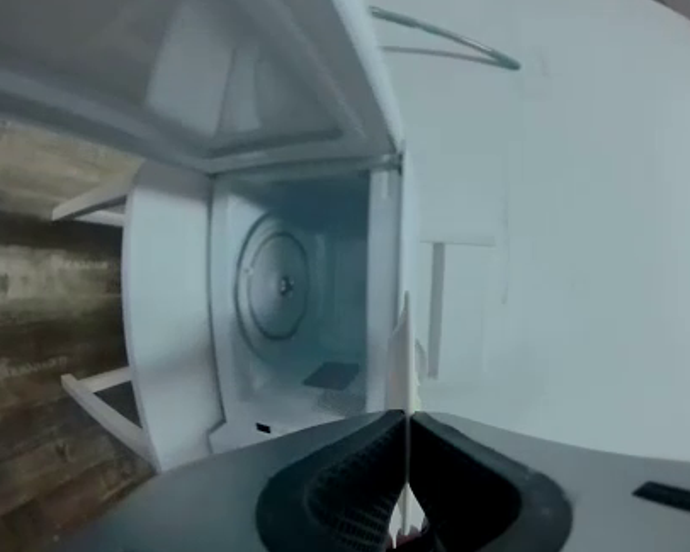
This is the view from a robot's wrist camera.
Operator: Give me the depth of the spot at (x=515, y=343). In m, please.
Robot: 0.502 m
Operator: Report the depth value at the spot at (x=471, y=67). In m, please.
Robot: 0.537 m
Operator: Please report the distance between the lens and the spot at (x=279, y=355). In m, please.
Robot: 0.419 m
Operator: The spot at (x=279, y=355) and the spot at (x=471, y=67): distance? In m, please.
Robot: 0.839 m
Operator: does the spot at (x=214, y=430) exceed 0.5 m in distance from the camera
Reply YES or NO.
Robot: NO
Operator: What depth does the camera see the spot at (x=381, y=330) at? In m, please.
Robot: 0.244 m
